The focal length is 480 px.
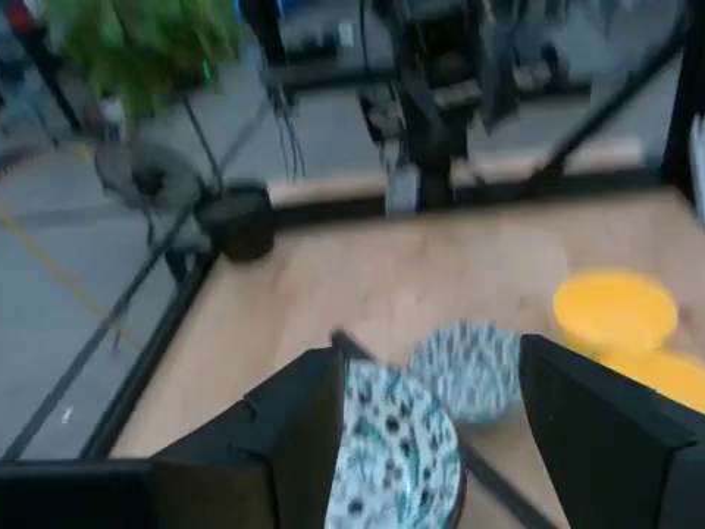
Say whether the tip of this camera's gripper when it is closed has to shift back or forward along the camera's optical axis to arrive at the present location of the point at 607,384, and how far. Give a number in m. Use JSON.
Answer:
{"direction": "back", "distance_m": 0.033}

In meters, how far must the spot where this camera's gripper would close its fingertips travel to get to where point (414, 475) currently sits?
0.164

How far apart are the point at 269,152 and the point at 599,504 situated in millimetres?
3317

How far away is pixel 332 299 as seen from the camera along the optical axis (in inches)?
25.83

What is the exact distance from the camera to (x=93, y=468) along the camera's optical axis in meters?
0.037

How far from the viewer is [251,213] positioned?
0.711m

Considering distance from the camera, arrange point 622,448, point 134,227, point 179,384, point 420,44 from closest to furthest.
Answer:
point 622,448, point 420,44, point 179,384, point 134,227

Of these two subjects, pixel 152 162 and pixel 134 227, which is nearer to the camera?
pixel 152 162

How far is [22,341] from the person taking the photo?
2.164m

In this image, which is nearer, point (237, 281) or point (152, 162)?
point (237, 281)

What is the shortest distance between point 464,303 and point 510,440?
196 millimetres

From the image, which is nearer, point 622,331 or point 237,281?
point 622,331

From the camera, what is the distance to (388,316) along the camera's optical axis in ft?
1.991

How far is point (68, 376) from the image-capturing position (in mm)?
1917

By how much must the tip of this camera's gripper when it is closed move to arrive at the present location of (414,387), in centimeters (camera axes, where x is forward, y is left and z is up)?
(13.9, -1.6, -4.4)

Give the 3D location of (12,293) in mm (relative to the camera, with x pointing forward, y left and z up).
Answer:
(2502, 1719, -145)

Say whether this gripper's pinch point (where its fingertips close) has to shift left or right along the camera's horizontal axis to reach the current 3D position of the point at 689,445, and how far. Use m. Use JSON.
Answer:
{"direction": "right", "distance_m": 0.025}

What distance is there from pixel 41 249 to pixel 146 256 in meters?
0.764

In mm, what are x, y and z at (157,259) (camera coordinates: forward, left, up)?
(2489, 988, 26)

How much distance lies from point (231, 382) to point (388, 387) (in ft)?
1.190

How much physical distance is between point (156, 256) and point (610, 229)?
2299 mm

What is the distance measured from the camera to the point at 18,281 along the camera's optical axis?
258.3cm

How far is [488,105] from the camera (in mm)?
429

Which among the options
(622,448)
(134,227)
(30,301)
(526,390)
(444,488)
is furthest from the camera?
(134,227)

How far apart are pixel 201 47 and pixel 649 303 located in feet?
1.905

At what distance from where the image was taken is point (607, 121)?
64.6 cm

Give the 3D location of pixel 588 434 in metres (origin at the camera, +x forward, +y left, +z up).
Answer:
(0.074, -0.038, -0.027)
